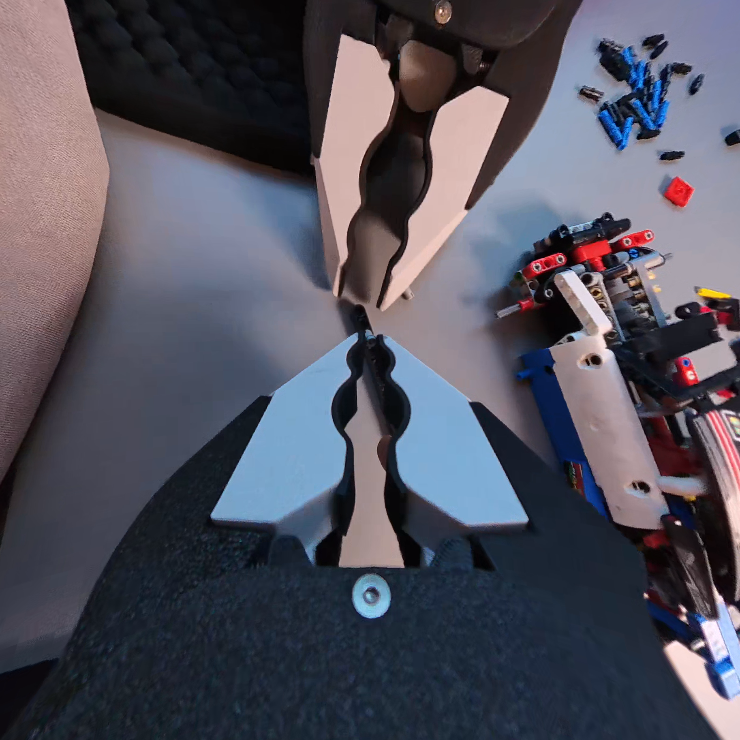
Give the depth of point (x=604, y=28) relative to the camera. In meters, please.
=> Estimated at 0.242 meters.
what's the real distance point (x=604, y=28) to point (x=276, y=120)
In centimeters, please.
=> It's about 26.9 centimeters.
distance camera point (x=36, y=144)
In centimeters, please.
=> Roughly 12.9 centimeters.
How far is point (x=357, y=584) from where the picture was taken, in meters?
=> It's about 0.052 meters away.
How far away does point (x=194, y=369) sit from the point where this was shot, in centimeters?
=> The depth is 17.2 centimeters.
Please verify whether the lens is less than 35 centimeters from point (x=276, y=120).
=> yes
